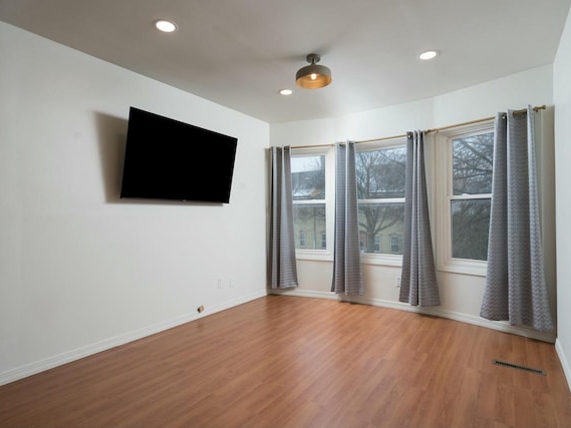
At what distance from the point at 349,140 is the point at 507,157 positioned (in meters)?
1.89

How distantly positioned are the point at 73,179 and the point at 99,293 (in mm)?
1025

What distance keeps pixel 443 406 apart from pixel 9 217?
327 cm

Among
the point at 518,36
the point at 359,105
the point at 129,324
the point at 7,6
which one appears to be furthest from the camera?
the point at 359,105

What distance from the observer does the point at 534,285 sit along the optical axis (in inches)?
126

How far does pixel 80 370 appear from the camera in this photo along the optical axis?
2651 mm

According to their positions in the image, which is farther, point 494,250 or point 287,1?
point 494,250

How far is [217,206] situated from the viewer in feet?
14.3

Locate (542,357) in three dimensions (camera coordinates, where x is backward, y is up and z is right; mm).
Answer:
(-2947, -1216, 2174)

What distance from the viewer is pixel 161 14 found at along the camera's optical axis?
7.82 feet

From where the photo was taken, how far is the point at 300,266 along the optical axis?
5.20m

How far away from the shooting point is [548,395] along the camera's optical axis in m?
2.33

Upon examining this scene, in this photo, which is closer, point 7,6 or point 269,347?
point 7,6

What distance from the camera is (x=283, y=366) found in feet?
9.03

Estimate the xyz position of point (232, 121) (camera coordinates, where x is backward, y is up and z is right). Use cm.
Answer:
(-459, 125, -72)

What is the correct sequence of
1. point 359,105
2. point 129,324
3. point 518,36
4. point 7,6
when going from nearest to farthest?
point 7,6
point 518,36
point 129,324
point 359,105

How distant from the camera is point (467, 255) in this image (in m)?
4.02

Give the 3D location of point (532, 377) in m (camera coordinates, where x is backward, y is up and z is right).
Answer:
(-2.58, -1.22, 1.83)

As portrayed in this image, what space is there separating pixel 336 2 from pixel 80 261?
2.85 metres

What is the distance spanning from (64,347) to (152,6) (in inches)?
107

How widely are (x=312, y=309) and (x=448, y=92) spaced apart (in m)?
3.09

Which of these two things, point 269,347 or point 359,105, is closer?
point 269,347

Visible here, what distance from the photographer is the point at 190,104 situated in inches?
155
